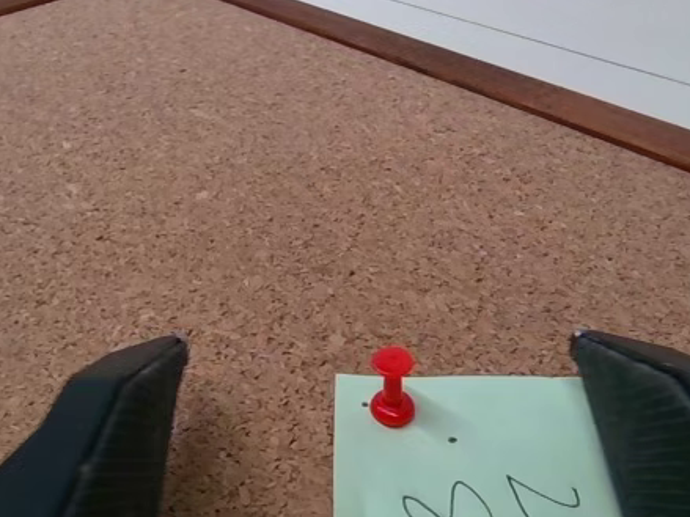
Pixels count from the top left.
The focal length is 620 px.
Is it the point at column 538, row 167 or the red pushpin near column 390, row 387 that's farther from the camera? The point at column 538, row 167
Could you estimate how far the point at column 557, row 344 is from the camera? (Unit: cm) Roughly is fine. 12 cm
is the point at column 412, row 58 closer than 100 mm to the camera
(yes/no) No
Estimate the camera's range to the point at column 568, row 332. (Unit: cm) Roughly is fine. 12 cm
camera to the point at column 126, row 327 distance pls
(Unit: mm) 120 mm
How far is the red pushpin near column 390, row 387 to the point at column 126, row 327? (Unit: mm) 55 mm
